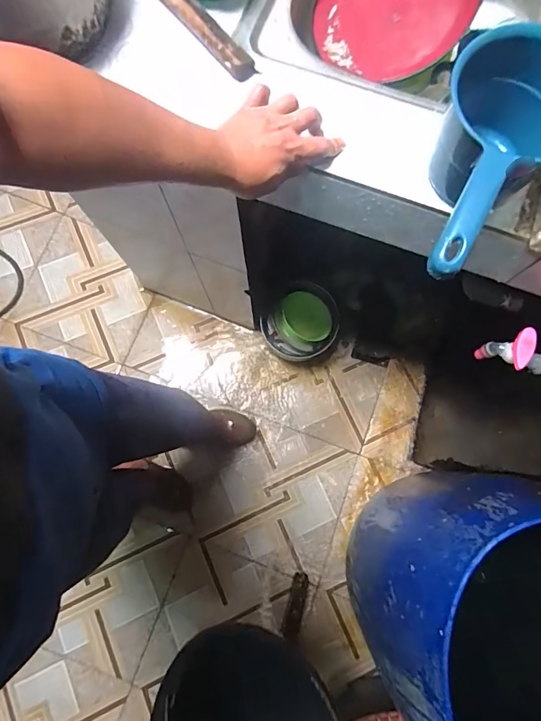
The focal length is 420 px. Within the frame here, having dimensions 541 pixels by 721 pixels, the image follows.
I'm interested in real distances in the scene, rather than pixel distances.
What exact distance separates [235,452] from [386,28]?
1.083 metres

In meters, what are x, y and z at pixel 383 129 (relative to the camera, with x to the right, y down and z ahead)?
(0.148, -0.303, 0.537)

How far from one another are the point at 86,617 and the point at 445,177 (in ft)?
4.499

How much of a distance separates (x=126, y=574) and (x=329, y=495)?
2.074 feet

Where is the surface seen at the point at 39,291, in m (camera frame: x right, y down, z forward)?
(-0.774, -0.232, 1.408)

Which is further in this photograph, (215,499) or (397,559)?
(215,499)

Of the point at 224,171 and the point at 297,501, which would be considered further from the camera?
the point at 297,501

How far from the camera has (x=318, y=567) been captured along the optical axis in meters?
1.235

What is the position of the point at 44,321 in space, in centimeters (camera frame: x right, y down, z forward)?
(-73.0, -12.8, 135.7)

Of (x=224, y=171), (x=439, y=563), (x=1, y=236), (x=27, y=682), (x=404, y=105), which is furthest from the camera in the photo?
(x=1, y=236)

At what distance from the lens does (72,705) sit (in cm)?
114.1

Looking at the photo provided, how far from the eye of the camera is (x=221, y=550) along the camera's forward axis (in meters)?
1.256

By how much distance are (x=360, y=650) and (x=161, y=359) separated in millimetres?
1063

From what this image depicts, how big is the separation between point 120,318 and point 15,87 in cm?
115.7

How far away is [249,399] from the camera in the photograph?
1349 millimetres

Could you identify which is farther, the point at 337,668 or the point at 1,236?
the point at 1,236

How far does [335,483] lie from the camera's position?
129.1cm

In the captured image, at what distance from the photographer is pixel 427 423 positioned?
1.263m

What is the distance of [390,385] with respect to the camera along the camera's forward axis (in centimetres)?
135.3

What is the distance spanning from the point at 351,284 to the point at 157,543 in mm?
984

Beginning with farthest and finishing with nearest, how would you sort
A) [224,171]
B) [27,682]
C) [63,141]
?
[27,682] > [224,171] > [63,141]

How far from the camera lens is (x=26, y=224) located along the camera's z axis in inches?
54.78

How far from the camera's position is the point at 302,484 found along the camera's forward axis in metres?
1.285
